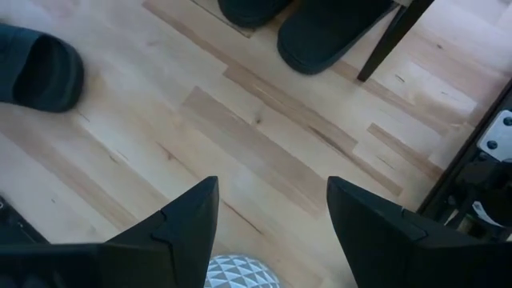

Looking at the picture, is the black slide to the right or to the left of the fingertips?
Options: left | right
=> left
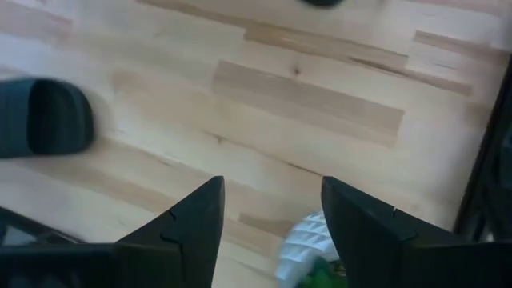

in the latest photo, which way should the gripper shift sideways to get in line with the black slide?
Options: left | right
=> left
